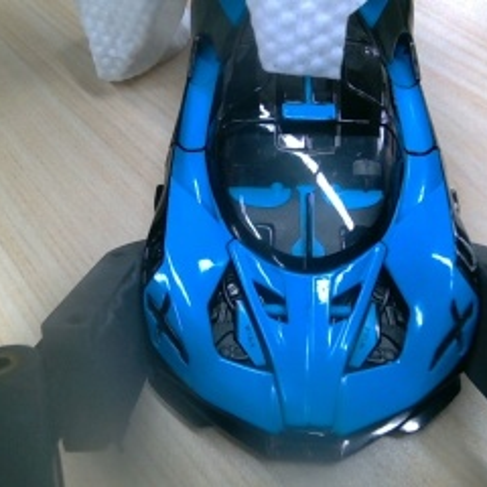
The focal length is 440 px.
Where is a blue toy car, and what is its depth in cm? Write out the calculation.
Pixel: (311, 305)
Opposite edges: (310, 78), (310, 455)
Span in pixels = 455 - 78 = 377 px
True span ≈ 7.0 cm
Distance from the camera = focal length · true span / span in pixels = 440 · 7.0 / 377 = 8.2 cm
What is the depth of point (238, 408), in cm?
7.9
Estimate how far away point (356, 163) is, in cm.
8.3
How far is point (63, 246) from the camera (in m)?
0.118
